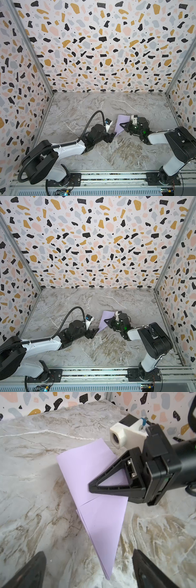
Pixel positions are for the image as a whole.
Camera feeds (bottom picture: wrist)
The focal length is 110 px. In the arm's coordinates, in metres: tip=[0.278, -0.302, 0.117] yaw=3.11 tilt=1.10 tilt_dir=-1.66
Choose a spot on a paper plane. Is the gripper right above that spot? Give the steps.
Paper plane: pixel (97, 524)
Spot straight below the gripper: (80, 569)
Offset right in the image ~ 0.019 m
Offset up in the image ~ 0.047 m
Image right, in the arm's axes = (cos(yaw), sin(yaw)) = (cos(3.11), sin(3.11)) = (-1.000, 0.032)
Image up, in the arm's axes = (-sin(yaw), cos(yaw)) = (-0.032, -1.000)
Move = offset right * image right + offset up * image up = 0.019 * (-1.000, 0.032) + 0.047 * (-0.032, -1.000) = (-0.021, -0.046) m
Target = tip + move = (0.278, -0.302) + (-0.021, -0.046) = (0.257, -0.348) m
Length of the move = sqrt((-0.021)**2 + (-0.046)**2) = 0.051 m
Lined up (within 0.02 m)? 0.051 >= 0.02, so no
